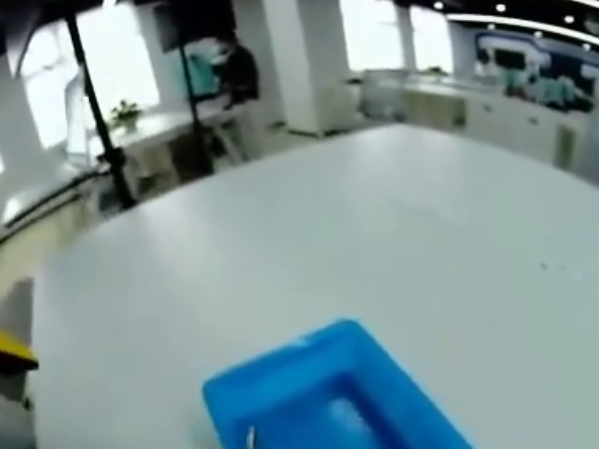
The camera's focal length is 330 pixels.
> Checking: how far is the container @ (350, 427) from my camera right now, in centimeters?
Its depth is about 20.5 cm.
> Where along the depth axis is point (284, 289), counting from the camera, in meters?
0.363 m or so.
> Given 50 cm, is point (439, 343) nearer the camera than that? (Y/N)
Y
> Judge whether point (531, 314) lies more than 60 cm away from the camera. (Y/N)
N
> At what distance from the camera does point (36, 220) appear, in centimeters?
Roughly 329.0 cm from the viewpoint.
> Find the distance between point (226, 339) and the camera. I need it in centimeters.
I'd estimate 30.3 cm.
